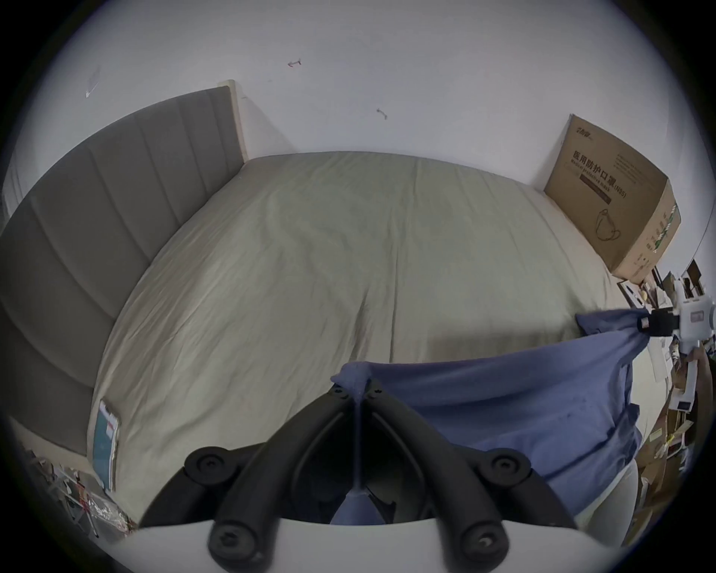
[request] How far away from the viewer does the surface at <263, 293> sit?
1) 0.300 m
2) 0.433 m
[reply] 1
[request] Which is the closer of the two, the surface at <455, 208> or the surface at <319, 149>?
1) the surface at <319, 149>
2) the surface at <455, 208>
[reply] 2
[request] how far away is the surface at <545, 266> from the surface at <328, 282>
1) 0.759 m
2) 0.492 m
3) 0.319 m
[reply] 2
